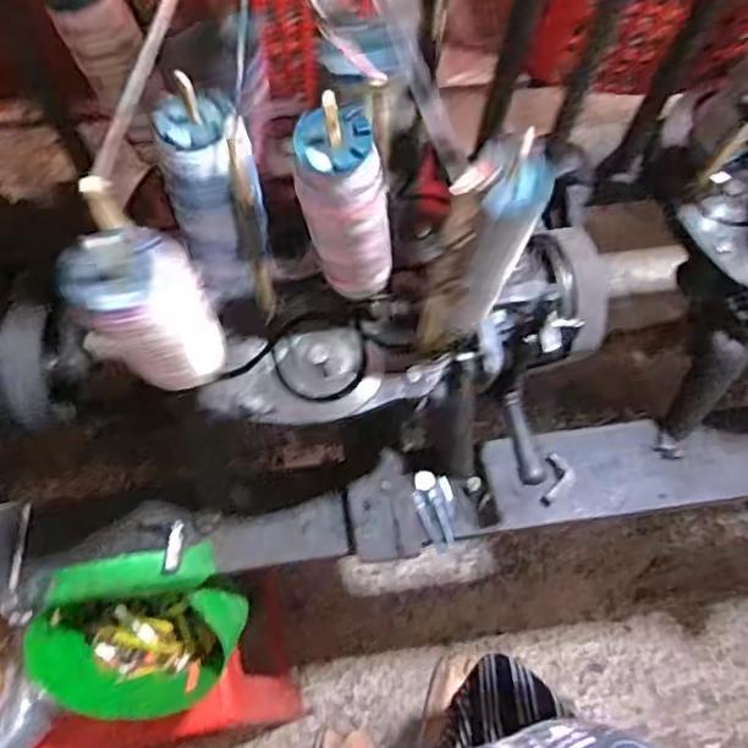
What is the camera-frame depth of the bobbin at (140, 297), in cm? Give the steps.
Opposite edges: (82, 178), (208, 382)
Physical size parallel to the image plane ≈ 14.9 cm
Size in the image = sqrt((208 - 82)^2 + (382 - 178)^2) = 240 px
Focal length ≈ 690 px
Distance = focal length * physical size / size in the image = 690 * 14.9 / 240 = 42.8 cm
